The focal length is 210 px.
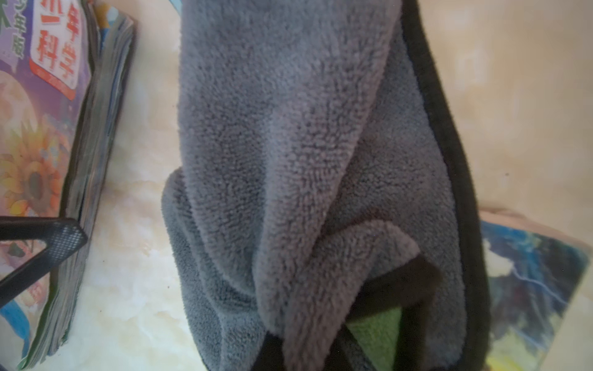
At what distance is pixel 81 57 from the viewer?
12.6cm

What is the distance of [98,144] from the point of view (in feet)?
0.45

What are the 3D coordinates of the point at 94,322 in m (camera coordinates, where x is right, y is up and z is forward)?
(-0.166, -0.108, 0.171)

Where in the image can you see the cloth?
(289, 144)

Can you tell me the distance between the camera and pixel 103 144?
14.0 cm

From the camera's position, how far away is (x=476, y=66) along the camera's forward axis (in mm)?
92

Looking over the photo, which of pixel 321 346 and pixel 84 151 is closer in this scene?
pixel 321 346

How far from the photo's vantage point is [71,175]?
0.13 meters

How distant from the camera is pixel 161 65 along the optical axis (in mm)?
126

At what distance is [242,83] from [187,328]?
0.535 ft

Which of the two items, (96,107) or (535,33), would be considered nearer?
(535,33)

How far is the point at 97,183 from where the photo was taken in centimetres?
14.6

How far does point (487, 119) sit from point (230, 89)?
11.1 centimetres

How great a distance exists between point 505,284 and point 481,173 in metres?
0.05

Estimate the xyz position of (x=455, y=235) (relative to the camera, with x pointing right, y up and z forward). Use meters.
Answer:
(0.063, -0.020, 0.082)

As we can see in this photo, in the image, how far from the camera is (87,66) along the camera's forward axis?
0.12 meters

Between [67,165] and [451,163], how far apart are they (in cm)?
21.2

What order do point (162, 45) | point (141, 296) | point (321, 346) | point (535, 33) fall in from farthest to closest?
point (141, 296)
point (162, 45)
point (535, 33)
point (321, 346)
